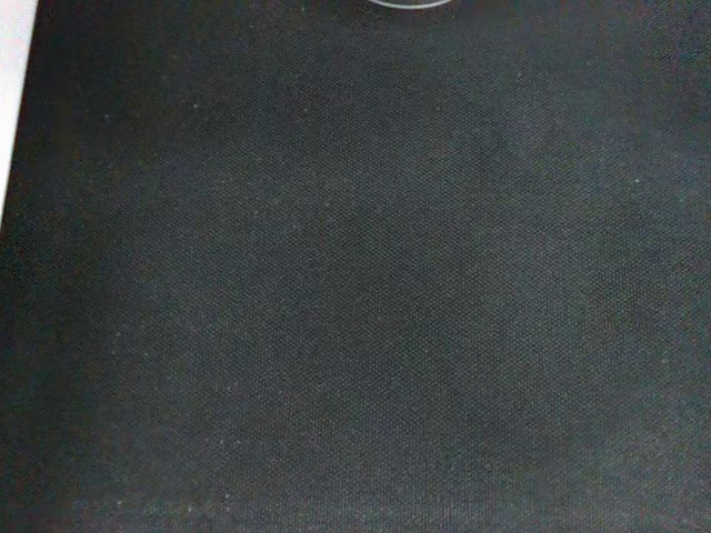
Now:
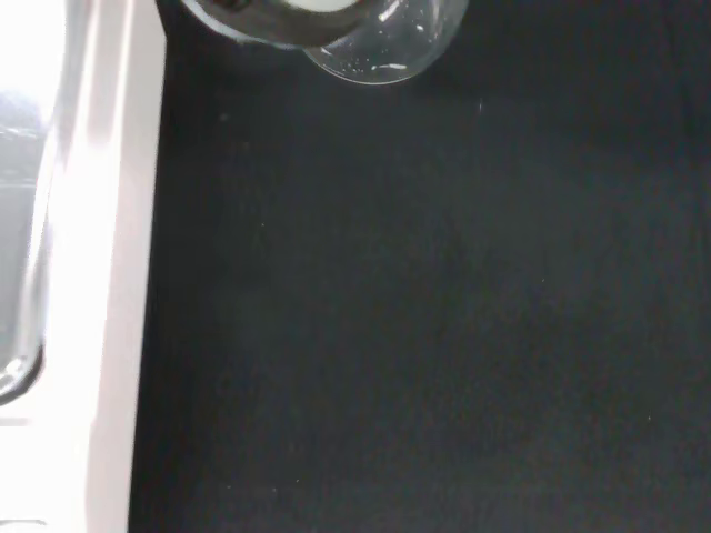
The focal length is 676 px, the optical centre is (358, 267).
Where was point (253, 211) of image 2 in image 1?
[181, 87]
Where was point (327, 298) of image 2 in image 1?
[288, 214]
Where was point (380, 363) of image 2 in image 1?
[368, 313]
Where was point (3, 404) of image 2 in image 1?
out of view
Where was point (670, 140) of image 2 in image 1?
out of view
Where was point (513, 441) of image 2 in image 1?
[583, 438]
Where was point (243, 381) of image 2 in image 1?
[154, 340]
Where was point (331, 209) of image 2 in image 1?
[299, 81]
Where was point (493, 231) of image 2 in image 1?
[554, 108]
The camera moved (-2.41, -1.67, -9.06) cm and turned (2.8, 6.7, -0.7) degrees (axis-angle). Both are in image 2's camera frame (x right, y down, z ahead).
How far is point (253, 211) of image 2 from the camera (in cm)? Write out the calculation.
In image 1: (181, 87)
Lens distortion: small
With the camera's turn undone = (181, 87) rotated by (-2.8, -6.7, 0.7) degrees = (98, 113)
Parallax in x = 98 - 253 = -155 px
Pixels from centre = 98 - 358 = -260 px
Depth = (focal length * move right - pixels from centre * move ahead) / parallax = (676 * (-2.41) - (-260) * (-9.06)) / (-155) = (-1629.16 - 2355.6) / (-155) = -3984.76 / (-155) = 25.7 cm
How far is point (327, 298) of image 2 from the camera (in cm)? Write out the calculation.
In image 1: (288, 214)
Lens distortion: small
With the camera's turn undone = (288, 214) rotated by (-2.8, -6.7, 0.7) degrees = (208, 245)
Parallax in x = 208 - 327 = -119 px
Pixels from centre = 208 - 358 = -150 px
Depth = (focal length * move right - pixels from centre * move ahead) / parallax = (676 * (-2.41) - (-150) * (-9.06)) / (-119) = (-1629.16 - 1359) / (-119) = -2988.16 / (-119) = 25.1 cm
